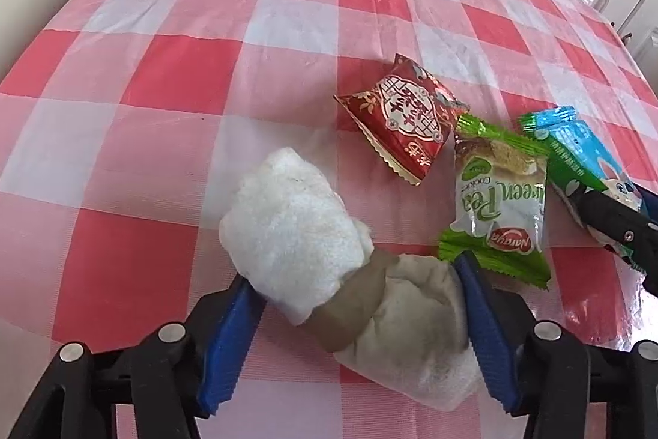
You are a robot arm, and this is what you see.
<question>Which direction, left or right as seen by the camera, moves the white tissue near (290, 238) horizontally farther from the red snack packet near (407, 116)?</question>
<answer>Left.</answer>
<question>Which way would a fan aimed from the red snack packet near (407, 116) at the white tissue push the air, left or right as seen by the camera?</question>
<answer>Left.</answer>
<question>Going from the bottom of the image toward the top, which do you get to later: the red snack packet near (407, 116) or the white tissue?</question>
<answer>The red snack packet.</answer>
<question>Is it false that the red snack packet near (407, 116) is closer to the camera than the white tissue?</question>
<answer>Yes.</answer>
<question>After a quarter turn clockwise of the image, which of the red snack packet near (407, 116) or the white tissue lies closer to the left edge?</question>
<answer>The white tissue.</answer>
